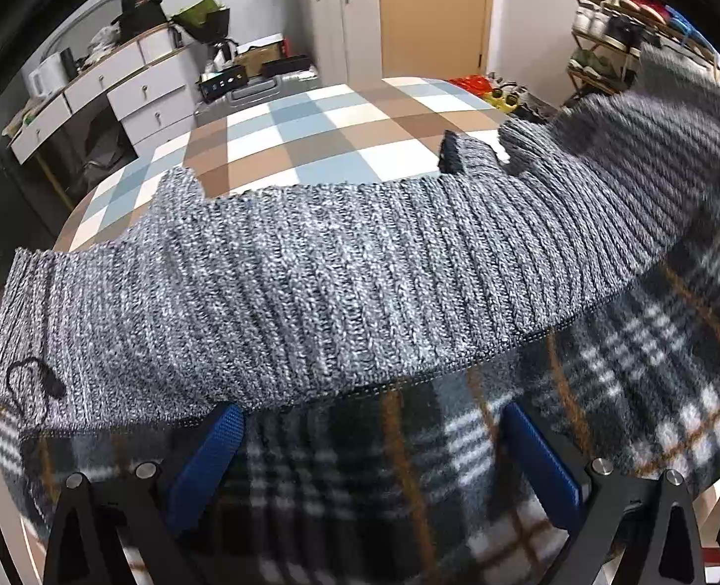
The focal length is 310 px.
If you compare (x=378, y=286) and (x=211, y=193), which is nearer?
(x=378, y=286)

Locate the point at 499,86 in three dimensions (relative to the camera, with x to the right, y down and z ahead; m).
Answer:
(0.760, -1.193, 1.308)

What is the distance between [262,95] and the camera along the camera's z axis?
32.91 inches

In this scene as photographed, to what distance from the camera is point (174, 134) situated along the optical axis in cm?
98.2

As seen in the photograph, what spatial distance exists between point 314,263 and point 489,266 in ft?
0.170

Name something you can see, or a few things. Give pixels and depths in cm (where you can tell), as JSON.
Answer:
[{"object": "suitcase", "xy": [253, 90], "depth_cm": 80.9}, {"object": "white drawer desk", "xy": [124, 93]}, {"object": "checked table", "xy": [323, 123]}]

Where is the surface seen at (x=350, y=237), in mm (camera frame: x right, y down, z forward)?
(-3, -16, 90)

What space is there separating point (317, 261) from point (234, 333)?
0.034m

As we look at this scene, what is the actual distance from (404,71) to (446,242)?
1.973 m

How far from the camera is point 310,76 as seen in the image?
82.7 cm

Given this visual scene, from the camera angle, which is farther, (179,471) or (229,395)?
(229,395)

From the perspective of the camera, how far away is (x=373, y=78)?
1.085 m

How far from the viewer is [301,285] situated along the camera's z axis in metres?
0.085

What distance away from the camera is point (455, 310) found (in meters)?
0.089

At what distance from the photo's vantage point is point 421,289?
0.290ft

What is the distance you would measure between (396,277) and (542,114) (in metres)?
1.623

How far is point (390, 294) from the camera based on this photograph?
8.7 centimetres

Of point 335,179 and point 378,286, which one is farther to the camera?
point 335,179
